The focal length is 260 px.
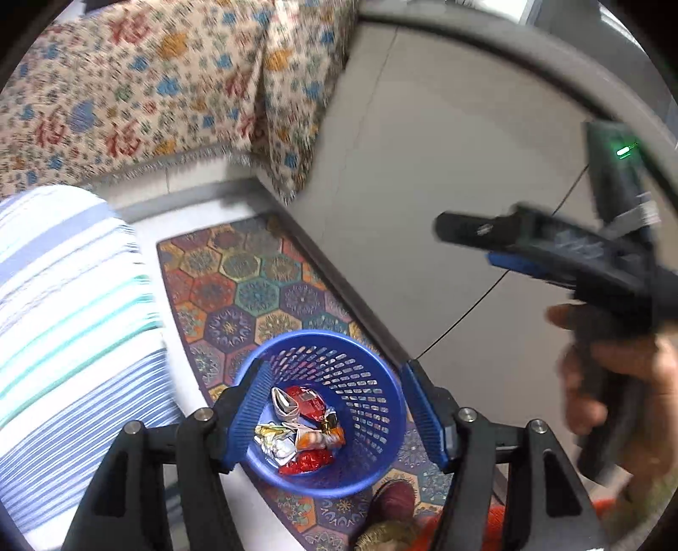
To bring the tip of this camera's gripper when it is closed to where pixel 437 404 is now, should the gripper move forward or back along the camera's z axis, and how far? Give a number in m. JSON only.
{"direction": "back", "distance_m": 0.049}

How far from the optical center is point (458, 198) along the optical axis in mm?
383

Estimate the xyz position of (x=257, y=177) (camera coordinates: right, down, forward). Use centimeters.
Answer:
(-29.8, -44.6, 90.3)

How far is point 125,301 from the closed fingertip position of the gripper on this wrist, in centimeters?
14.3

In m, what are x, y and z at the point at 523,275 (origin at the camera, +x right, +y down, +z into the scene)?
(0.298, -0.028, 0.335)

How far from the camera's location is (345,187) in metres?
0.582

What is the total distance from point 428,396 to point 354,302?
635 millimetres

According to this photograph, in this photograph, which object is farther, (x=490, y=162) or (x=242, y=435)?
(x=490, y=162)

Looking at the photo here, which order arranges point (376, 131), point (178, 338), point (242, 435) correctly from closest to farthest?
point (242, 435), point (376, 131), point (178, 338)

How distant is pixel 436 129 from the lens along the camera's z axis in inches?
14.09

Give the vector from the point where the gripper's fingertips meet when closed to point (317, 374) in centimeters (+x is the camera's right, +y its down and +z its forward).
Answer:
(-3.5, 12.7, 36.7)

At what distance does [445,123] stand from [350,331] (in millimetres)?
572

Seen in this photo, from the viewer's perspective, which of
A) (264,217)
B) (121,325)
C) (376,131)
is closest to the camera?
(121,325)

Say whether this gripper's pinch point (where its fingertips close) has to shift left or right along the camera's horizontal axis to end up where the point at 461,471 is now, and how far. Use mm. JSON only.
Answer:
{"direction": "right", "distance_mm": 33}

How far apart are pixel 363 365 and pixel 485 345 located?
23.9 centimetres

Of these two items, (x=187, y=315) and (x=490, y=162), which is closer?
(x=490, y=162)

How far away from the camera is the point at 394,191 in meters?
0.483

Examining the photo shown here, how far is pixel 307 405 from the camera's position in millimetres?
493

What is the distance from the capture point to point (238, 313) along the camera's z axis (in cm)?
65.9

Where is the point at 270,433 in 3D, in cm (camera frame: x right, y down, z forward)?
(-12.0, 26.0, 42.1)

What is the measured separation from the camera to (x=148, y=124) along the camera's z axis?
0.478 m

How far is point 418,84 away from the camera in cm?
33.8

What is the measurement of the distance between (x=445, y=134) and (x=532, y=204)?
18.2 cm

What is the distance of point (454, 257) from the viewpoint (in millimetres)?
432

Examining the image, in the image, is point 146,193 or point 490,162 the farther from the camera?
point 146,193

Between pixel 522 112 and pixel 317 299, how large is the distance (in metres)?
0.683

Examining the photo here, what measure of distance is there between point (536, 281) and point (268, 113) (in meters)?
0.740
